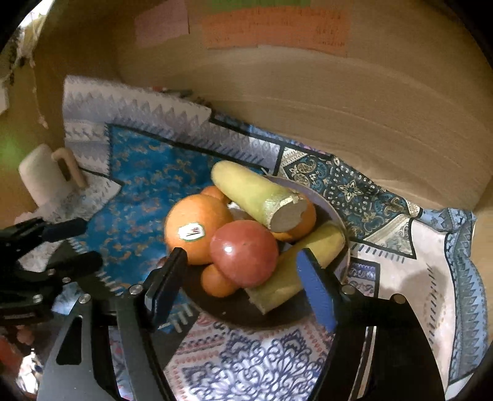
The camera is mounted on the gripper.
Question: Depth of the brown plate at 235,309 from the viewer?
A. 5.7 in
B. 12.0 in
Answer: A.

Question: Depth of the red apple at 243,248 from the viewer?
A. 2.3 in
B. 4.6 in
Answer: B.

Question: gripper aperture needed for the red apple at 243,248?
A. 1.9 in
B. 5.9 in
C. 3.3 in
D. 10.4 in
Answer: A.

